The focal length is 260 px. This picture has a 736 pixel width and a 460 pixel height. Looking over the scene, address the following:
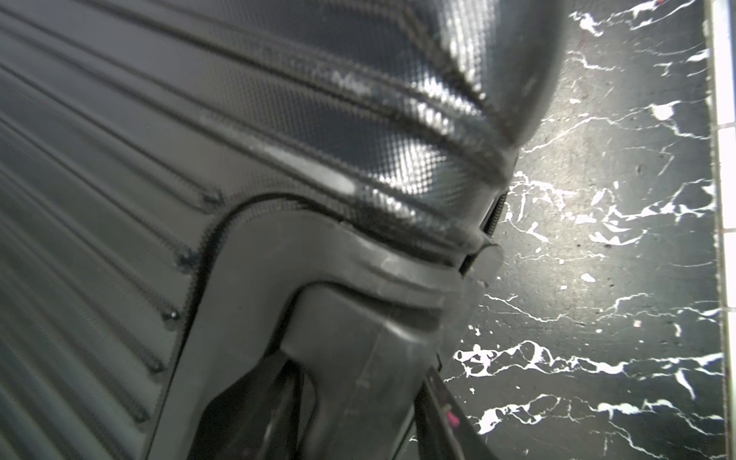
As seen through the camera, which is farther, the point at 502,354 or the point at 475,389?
the point at 502,354

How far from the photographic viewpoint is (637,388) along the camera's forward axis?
22.2 cm

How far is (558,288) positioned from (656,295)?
0.234 ft

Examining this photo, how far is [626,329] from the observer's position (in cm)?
22.4

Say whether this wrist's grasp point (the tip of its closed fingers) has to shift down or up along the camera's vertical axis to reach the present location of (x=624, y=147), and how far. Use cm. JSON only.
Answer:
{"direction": "up", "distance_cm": 11.3}

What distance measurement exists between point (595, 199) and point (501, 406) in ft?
0.661

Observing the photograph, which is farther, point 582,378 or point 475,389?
point 582,378

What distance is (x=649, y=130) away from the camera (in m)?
0.216

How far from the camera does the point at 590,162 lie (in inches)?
9.00

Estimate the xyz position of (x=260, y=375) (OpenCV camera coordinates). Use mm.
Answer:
(-28, 40, 72)

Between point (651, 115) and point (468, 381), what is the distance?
0.285 meters

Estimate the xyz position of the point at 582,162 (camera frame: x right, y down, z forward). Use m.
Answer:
(0.199, -0.052, 0.230)

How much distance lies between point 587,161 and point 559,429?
0.231 metres

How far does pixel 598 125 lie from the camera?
0.743 feet

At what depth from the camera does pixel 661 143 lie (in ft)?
0.704

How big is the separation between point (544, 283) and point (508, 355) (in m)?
0.073

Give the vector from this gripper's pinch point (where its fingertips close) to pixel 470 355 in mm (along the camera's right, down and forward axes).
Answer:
(110, 73, 163)

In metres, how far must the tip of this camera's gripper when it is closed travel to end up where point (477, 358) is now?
0.212

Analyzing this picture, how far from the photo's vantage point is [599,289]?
0.749ft

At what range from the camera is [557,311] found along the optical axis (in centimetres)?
23.7

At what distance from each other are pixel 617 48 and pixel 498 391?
308mm

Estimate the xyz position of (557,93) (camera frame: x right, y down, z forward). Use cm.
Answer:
(17.9, -11.2, 23.4)

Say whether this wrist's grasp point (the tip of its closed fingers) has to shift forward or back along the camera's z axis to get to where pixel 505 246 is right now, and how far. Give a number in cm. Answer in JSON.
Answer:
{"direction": "forward", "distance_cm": 15.3}

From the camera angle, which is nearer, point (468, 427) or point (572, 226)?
point (468, 427)

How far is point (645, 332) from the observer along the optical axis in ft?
0.721
